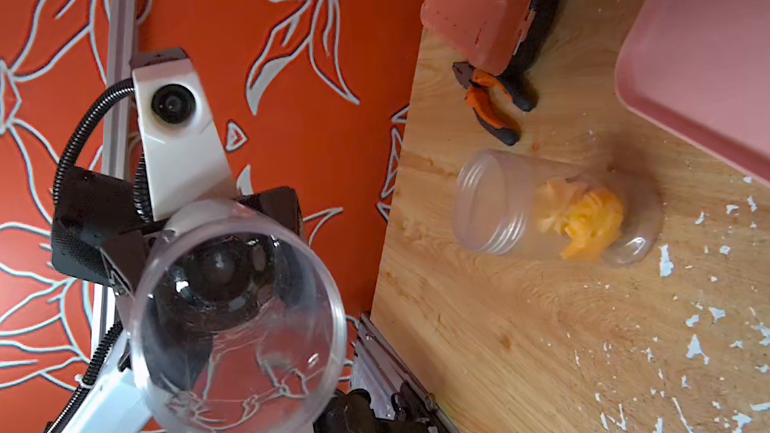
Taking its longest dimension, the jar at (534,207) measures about 0.14 metres.
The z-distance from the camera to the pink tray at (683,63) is 0.32 metres.
